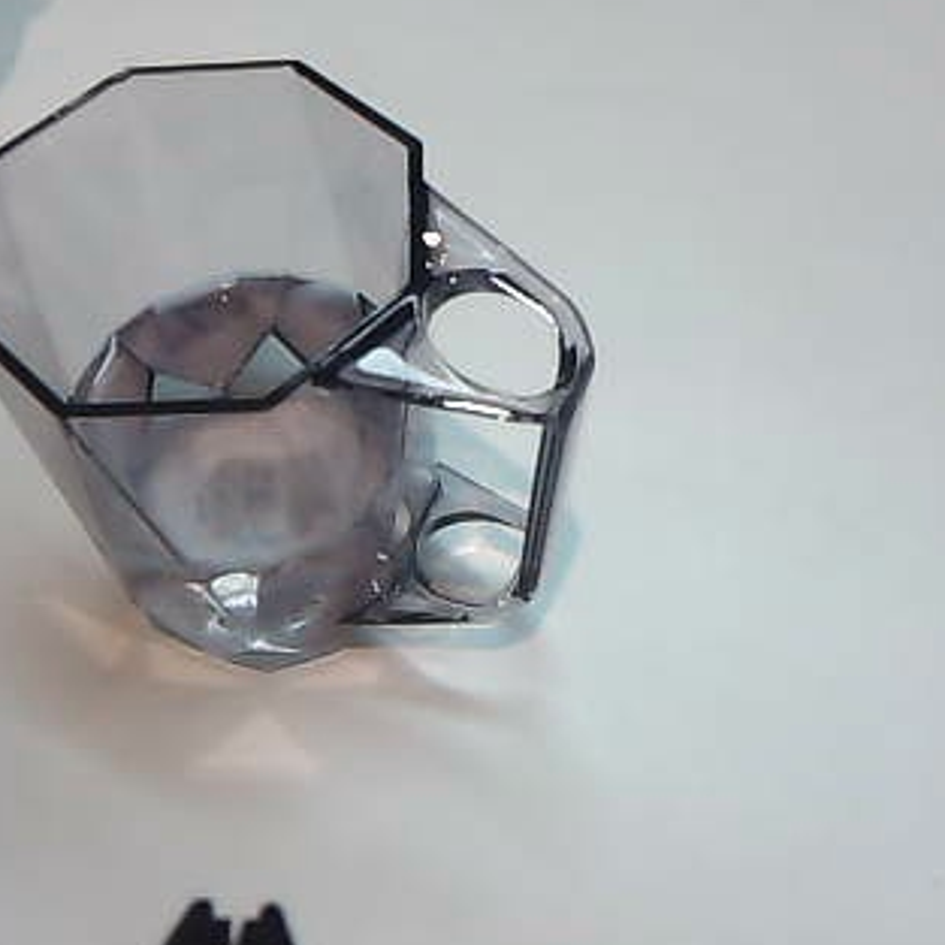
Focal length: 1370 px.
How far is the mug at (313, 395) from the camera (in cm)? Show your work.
Real span: about 12.4 cm
Endpoints: (110, 80), (459, 620)
Span in the image = sqrt((459 - 110)^2 + (620 - 80)^2) = 643 px
Distance = focal length * real span / span in the image = 1370 * 12.4 / 643 = 26.4 cm
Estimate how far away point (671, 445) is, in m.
0.31
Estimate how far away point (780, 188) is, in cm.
35.3
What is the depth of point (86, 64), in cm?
40.1
